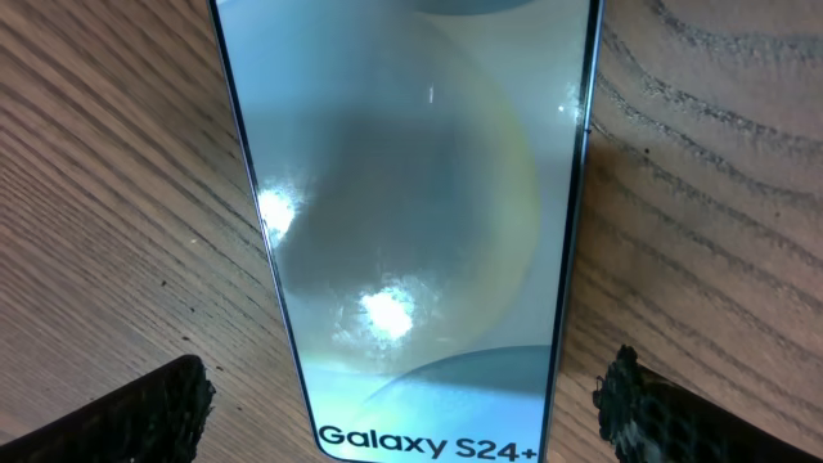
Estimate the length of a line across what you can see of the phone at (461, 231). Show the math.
True span: about 7.4 cm
Edge pixels: (262, 231), (574, 231)
Span in the image = 574 - 262 = 312 px
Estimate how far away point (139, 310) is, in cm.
13.6
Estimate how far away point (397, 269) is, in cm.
10.4
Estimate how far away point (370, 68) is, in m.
0.083
